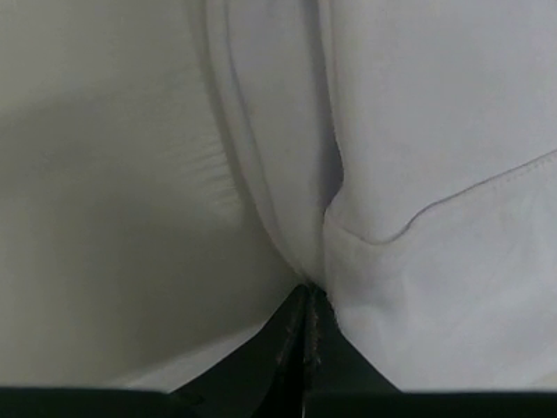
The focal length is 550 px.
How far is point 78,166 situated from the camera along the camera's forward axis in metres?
0.111

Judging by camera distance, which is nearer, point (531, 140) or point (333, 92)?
point (333, 92)

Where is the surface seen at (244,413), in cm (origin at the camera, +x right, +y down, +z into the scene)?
(-0.4, 2.6, 6.8)

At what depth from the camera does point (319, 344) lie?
10.1cm

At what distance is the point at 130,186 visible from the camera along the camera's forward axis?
0.117 m

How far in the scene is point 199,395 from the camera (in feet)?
0.256

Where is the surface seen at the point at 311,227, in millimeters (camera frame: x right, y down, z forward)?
(9, 5, 141)

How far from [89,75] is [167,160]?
0.023 metres

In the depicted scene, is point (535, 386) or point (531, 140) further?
point (535, 386)

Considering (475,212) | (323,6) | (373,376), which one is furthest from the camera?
(475,212)

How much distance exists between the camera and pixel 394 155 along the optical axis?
141 mm

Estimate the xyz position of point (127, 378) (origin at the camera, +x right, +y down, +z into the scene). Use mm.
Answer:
(-37, 42, 136)

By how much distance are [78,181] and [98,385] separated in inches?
2.04

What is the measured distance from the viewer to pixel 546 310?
0.197m

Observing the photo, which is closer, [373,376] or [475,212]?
[373,376]

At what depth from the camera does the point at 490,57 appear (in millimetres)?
148

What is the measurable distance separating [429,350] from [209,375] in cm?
10.6

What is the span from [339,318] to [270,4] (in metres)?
0.081

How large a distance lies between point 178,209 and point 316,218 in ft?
0.118

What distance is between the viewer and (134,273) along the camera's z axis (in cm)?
12.5

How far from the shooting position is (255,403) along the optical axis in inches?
2.89

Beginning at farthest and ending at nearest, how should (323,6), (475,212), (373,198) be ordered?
(475,212), (373,198), (323,6)

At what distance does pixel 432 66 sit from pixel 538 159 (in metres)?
0.059
